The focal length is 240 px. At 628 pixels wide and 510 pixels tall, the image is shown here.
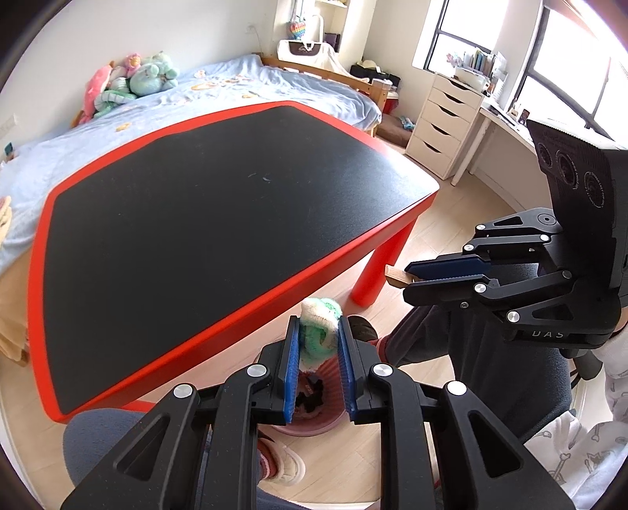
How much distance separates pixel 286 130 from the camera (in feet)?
1.474

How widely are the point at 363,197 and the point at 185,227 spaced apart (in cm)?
24.9

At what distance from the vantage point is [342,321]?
0.362ft

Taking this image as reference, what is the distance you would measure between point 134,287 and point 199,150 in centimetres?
28.6

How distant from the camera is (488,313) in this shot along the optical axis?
0.105m

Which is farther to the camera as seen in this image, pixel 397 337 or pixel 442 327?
pixel 397 337

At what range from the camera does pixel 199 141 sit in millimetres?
390

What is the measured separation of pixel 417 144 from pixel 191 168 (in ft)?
5.070

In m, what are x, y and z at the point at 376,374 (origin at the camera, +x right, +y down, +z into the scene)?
(0.020, 0.036, 0.073)

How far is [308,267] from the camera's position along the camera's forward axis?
25.6cm

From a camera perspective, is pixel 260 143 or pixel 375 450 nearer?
pixel 260 143

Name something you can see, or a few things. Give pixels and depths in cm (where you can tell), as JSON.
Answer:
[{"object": "red table", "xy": [39, 275]}, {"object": "fluffy green-and-white ball", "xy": [320, 328], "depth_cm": 11.1}, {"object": "pink bin", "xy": [314, 426]}]

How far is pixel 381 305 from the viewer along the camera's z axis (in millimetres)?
792

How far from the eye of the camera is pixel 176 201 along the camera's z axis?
0.936 ft

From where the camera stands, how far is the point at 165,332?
0.617 feet

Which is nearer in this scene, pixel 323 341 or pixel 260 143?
pixel 323 341

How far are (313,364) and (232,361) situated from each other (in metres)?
0.580

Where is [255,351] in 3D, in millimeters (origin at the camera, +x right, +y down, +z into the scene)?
(-175, 242, 638)
